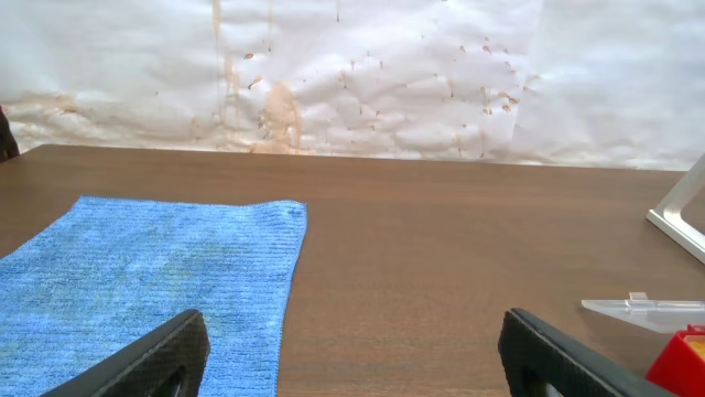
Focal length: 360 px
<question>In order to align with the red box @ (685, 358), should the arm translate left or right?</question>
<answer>Right.</answer>
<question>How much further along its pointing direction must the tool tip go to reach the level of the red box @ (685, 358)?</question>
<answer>About 10.3 centimetres.</answer>
